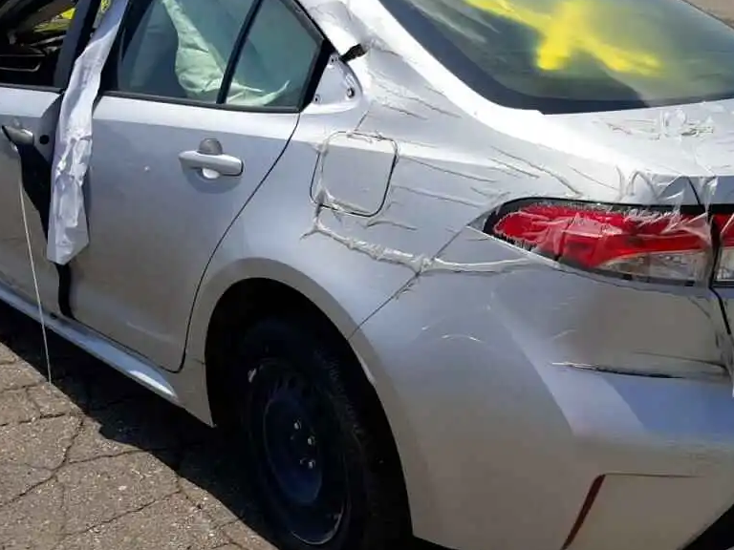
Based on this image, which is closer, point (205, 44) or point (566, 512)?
point (566, 512)

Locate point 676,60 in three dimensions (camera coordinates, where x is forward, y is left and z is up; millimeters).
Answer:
(2806, -879, 611)

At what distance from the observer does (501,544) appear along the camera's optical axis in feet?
7.57

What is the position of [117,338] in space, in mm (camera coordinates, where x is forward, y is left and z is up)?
(3451, 836, -213)

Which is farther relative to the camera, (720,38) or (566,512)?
(720,38)

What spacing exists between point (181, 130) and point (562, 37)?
1144 millimetres

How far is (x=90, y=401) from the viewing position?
391cm

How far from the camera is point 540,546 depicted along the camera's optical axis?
224 centimetres

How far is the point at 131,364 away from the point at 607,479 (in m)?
1.83

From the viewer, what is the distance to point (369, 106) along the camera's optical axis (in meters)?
2.52

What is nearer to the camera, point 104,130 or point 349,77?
point 349,77

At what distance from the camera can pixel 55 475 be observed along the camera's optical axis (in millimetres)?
3378

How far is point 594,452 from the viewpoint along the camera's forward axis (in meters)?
2.06

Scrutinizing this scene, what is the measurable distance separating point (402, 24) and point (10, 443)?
6.74ft

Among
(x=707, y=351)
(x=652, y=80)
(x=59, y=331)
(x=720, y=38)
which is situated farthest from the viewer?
(x=59, y=331)

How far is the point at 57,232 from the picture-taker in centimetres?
347

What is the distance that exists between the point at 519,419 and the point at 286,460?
969 mm

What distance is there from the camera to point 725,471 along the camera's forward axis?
2.04 m

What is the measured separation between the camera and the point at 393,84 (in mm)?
2510

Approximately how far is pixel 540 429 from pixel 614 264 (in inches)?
15.0

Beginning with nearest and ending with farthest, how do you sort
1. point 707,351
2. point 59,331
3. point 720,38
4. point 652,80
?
1. point 707,351
2. point 652,80
3. point 720,38
4. point 59,331

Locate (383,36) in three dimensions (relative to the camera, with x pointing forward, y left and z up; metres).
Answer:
(2.61, -0.04, 0.62)

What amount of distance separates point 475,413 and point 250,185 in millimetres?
933
